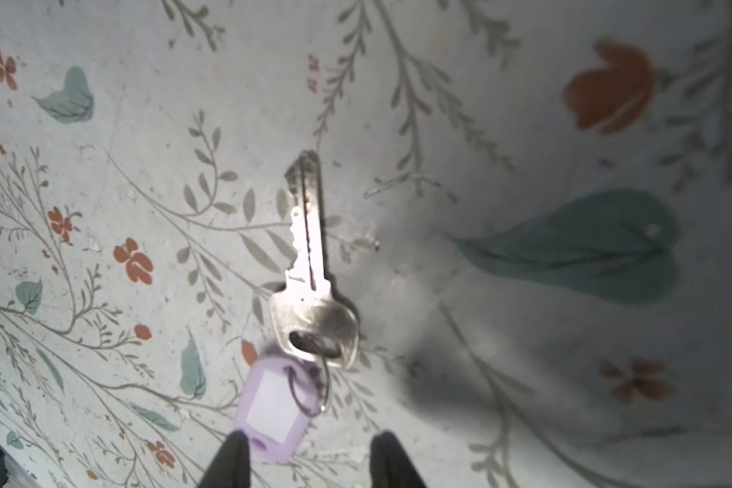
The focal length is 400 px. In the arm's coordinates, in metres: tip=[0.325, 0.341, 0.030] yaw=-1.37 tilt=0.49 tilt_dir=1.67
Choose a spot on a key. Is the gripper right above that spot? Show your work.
Key: at (309, 248)
Where the gripper would land: (341, 392)
Offset right in the picture ≈ -0.008 m
Offset up in the picture ≈ 0.040 m
Picture right, in the arm's axes = (cos(yaw), sin(yaw)) = (cos(-1.37), sin(-1.37)) = (0.199, -0.980)
Picture up, in the arm's axes = (-sin(yaw), cos(yaw)) = (0.980, 0.199)
Move = offset right × picture right + offset up × picture up = -0.008 × (0.199, -0.980) + 0.040 × (0.980, 0.199) = (0.038, 0.016) m
Target = tip + move = (0.325, 0.341) + (0.038, 0.016) = (0.363, 0.357) m
Length of the move = √(0.038² + 0.016²) = 0.041 m
Lined up (within 0.02 m)? 0.041 ≥ 0.02, so no
